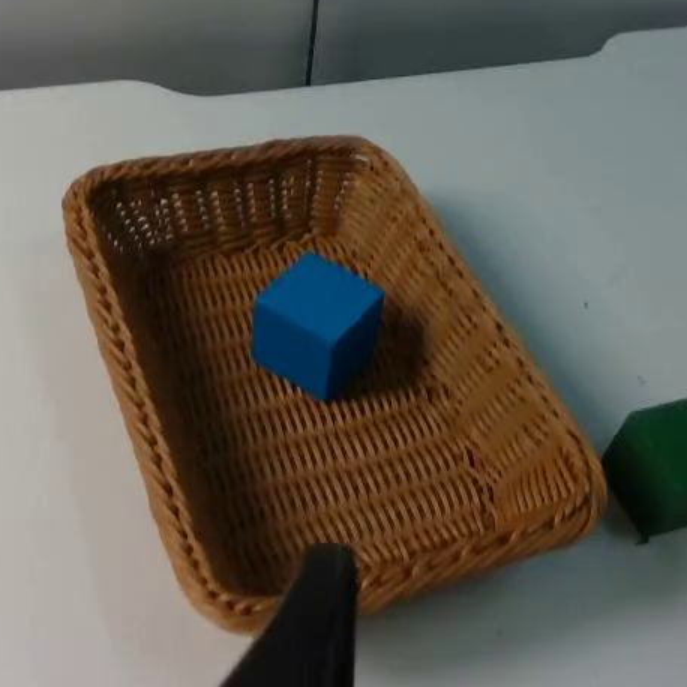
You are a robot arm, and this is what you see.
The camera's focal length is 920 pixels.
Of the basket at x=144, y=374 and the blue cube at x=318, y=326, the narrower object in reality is the blue cube.
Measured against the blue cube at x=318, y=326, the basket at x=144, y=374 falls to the left in the image.
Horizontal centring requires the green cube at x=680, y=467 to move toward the left.
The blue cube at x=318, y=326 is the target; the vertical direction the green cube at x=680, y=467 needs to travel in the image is up.
